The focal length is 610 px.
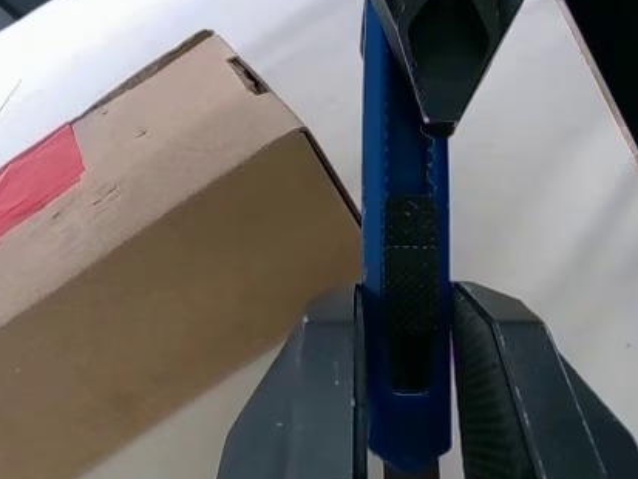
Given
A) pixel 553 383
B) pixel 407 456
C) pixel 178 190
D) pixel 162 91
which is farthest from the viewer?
pixel 162 91

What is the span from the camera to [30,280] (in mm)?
176

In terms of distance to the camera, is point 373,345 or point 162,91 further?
point 162,91

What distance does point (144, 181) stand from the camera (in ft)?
0.603

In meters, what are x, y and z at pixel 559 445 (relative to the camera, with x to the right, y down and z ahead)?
(0.025, 0.021, 0.060)

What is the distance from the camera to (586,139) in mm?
234

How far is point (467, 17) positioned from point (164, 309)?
12.6 centimetres

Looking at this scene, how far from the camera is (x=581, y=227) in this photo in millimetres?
205

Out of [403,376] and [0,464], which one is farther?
[0,464]

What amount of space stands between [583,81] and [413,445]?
8.56 inches

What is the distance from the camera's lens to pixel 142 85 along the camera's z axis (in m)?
0.251

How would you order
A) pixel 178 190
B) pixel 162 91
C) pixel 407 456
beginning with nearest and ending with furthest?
1. pixel 407 456
2. pixel 178 190
3. pixel 162 91

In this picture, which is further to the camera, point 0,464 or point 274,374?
point 0,464

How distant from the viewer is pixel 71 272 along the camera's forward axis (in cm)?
16.8

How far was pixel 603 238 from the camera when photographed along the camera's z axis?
198 mm

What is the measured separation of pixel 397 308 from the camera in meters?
0.095

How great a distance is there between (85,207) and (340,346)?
0.460 ft

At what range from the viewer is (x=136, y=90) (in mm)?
252

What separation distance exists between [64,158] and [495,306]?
0.644 feet

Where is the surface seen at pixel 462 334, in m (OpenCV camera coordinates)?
(0.021, 0.014, 0.088)

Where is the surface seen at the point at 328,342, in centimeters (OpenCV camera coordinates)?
(0.1, 1.3, 7.5)

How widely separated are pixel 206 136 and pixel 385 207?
99 millimetres

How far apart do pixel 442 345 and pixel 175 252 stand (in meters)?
0.100
